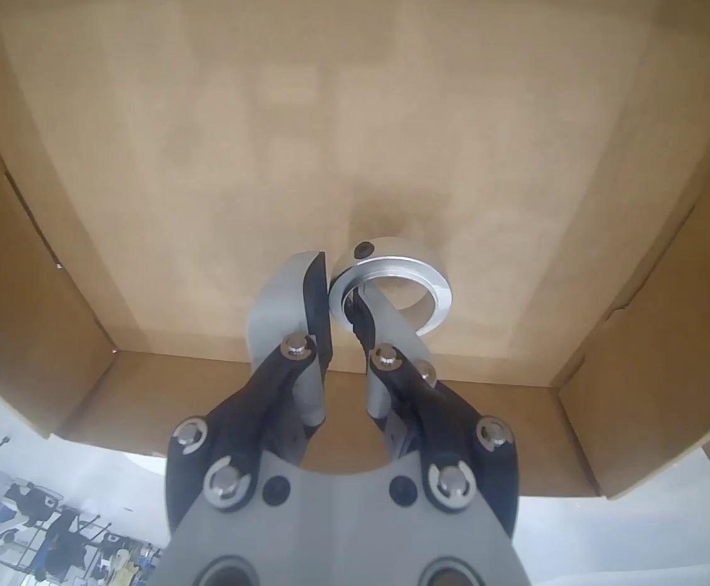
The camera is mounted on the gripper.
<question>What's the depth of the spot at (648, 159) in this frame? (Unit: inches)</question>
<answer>4.1 in</answer>
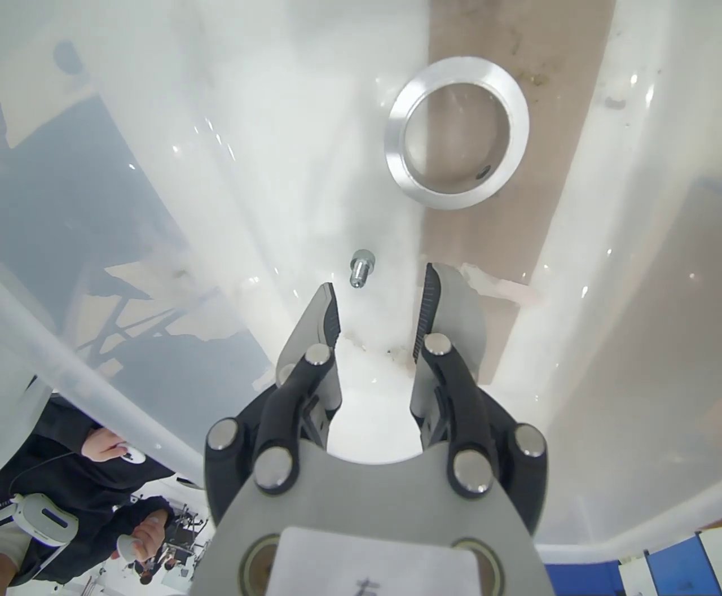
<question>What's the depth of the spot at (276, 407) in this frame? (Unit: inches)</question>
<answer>2.8 in</answer>
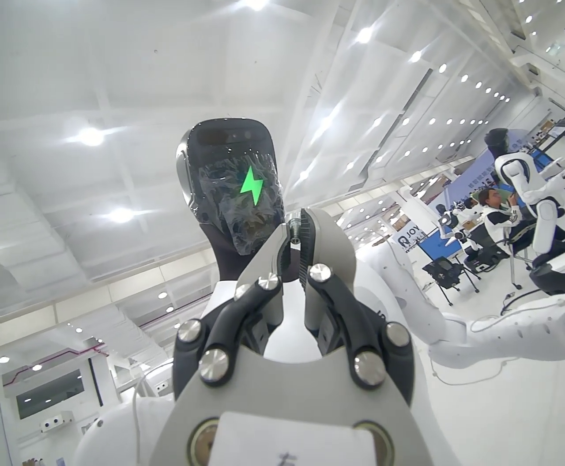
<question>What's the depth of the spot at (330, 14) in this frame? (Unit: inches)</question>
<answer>123.2 in</answer>
